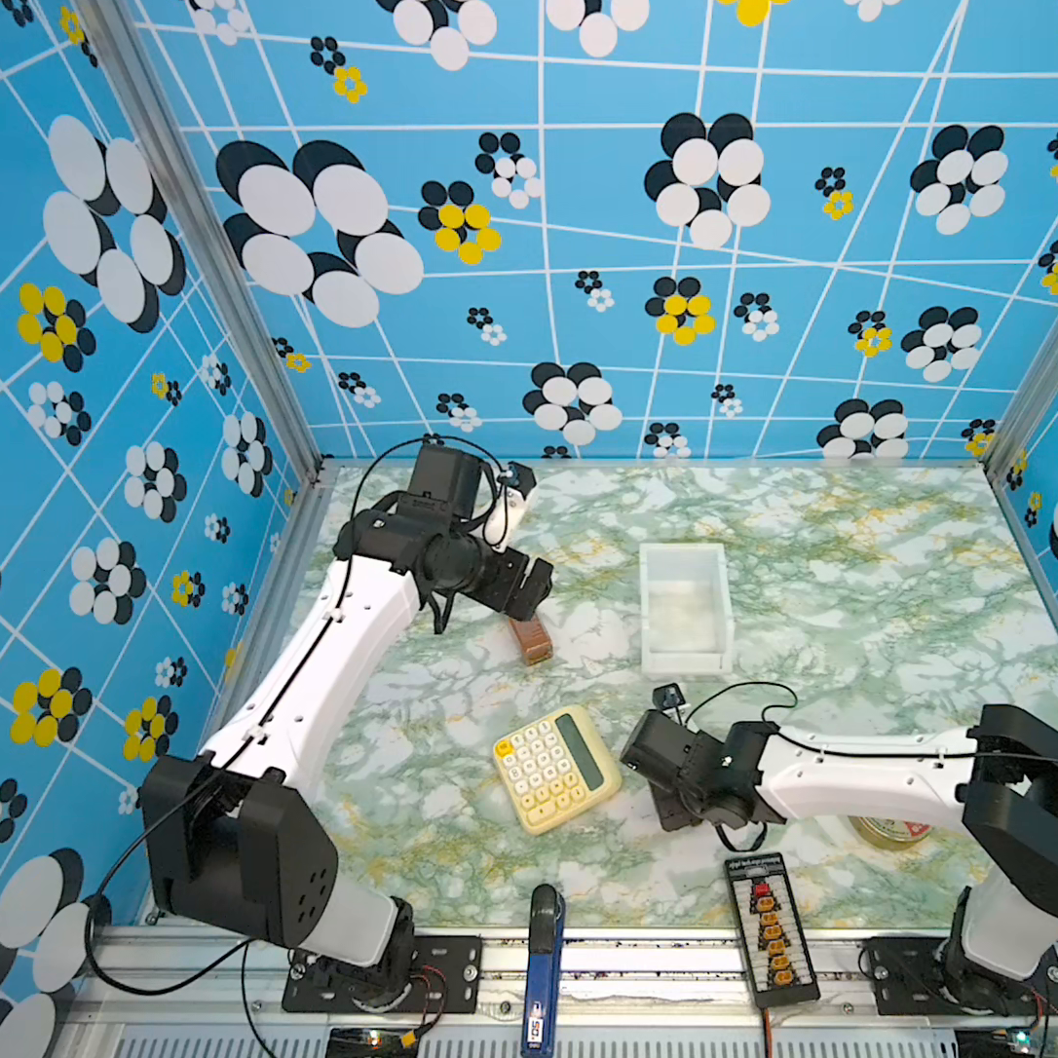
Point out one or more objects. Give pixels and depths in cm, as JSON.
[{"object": "blue black utility knife", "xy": [547, 904], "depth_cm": 75.2}, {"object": "yellow calculator", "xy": [553, 769], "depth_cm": 86.9}, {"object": "black remote with orange buttons", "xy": [774, 938], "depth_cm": 75.4}]
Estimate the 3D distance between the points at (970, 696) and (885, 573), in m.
0.212
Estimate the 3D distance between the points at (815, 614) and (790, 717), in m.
0.173
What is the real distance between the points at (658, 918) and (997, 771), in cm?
44.9
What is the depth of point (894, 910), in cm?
79.3
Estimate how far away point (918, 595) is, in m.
1.055
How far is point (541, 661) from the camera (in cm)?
98.5
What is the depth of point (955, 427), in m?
1.199
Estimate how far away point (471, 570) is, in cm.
68.2
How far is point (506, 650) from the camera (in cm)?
100.1
